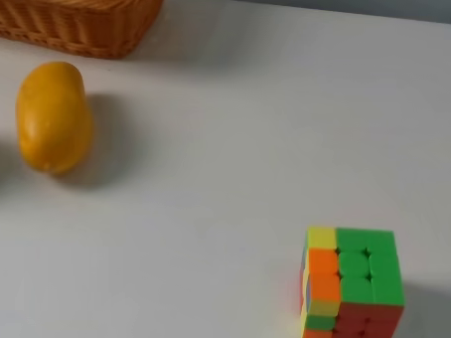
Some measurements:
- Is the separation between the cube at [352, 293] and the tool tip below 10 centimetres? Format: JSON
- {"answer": false}
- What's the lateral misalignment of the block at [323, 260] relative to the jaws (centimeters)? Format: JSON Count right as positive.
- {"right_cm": 6.7}
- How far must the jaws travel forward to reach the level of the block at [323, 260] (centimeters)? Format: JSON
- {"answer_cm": 18.6}
